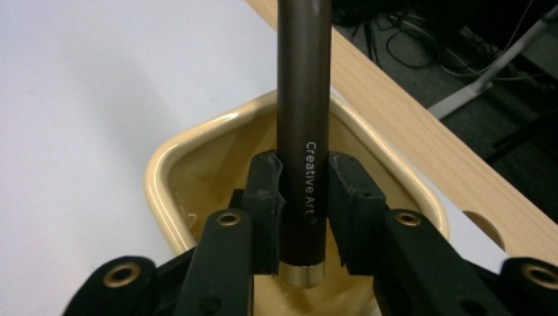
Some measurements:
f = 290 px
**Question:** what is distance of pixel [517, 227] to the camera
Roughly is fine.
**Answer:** ~0.26m

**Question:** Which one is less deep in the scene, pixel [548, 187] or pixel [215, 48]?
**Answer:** pixel [215, 48]

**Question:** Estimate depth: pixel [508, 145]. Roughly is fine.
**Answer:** ~0.86m

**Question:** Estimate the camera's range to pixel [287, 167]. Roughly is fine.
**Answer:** ~0.09m

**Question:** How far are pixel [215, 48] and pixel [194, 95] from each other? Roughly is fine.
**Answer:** ~0.07m

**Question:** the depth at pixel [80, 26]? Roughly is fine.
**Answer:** ~0.26m

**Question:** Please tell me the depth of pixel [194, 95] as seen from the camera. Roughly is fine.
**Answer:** ~0.25m

